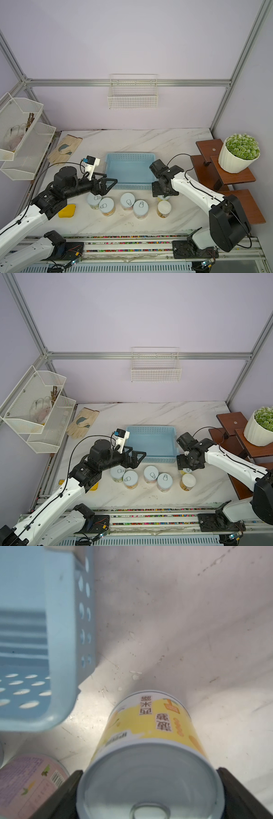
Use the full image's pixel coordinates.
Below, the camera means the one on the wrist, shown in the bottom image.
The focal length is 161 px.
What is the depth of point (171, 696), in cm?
15.5
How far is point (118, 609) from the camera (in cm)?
13.7
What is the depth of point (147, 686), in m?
0.15
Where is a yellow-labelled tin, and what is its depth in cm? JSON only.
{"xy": [150, 725], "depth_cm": 8.3}
